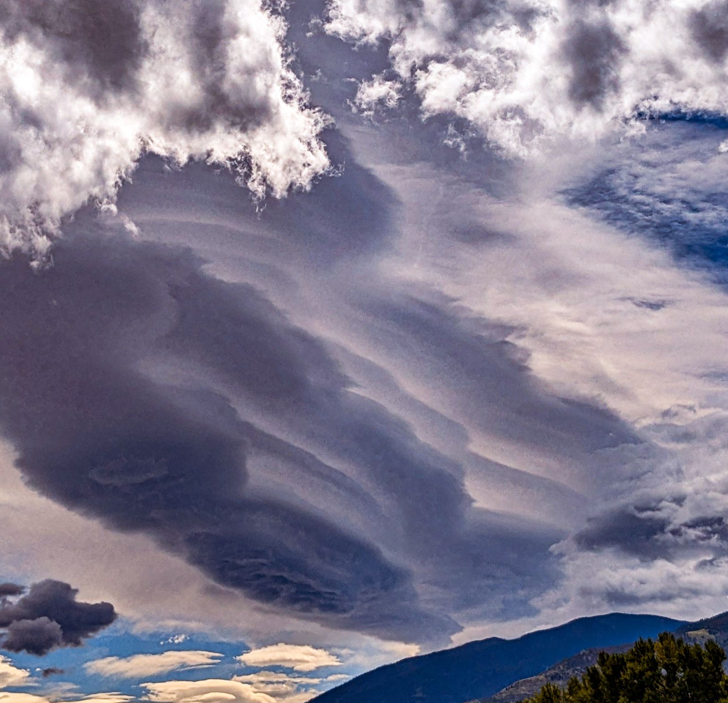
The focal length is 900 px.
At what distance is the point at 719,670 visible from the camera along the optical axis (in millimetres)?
76035

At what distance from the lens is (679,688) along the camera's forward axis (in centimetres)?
7707

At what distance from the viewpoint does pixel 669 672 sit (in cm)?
7883

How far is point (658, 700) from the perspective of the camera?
76.5 m

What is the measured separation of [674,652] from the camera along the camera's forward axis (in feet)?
260

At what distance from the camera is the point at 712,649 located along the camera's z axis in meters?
78.3
